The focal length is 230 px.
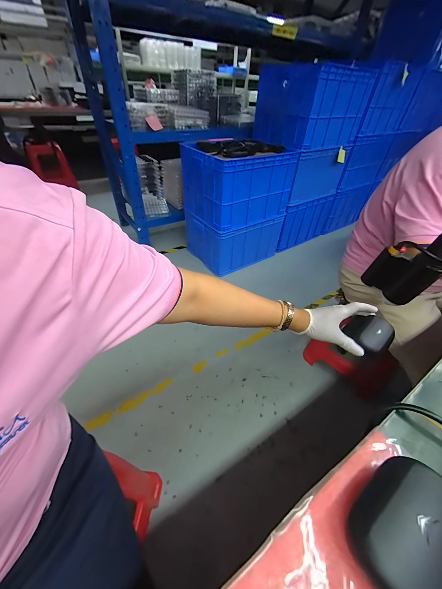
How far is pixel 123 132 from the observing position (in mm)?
1258

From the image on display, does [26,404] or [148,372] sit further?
[148,372]

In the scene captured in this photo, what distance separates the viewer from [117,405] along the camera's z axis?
35.66 inches

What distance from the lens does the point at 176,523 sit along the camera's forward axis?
668mm

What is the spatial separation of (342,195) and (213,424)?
177.1 cm

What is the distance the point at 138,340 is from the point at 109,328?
94.3cm

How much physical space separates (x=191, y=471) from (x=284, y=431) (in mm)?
356

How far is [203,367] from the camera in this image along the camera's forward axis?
1055 mm

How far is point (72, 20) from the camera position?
48.99 inches

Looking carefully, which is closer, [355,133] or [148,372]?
[148,372]

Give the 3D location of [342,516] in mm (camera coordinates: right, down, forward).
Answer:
(92, 168, 175)

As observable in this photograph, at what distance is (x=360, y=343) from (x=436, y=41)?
2402 millimetres

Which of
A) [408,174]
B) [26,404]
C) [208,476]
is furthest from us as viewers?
[208,476]

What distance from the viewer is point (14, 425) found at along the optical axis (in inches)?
6.82

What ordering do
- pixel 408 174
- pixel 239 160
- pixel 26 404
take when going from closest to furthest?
1. pixel 26 404
2. pixel 408 174
3. pixel 239 160

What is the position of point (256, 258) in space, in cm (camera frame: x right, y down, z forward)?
(24.4, -24.9, 161.6)

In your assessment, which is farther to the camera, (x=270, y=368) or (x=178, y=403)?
(x=270, y=368)

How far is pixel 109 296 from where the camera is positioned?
0.726ft

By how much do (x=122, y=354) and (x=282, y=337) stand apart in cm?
76.8

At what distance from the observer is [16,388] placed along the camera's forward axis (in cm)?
16.5

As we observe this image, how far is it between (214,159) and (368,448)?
4.021ft

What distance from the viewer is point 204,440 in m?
0.852

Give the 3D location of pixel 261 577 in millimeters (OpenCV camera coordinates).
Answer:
(27, 186, 153)
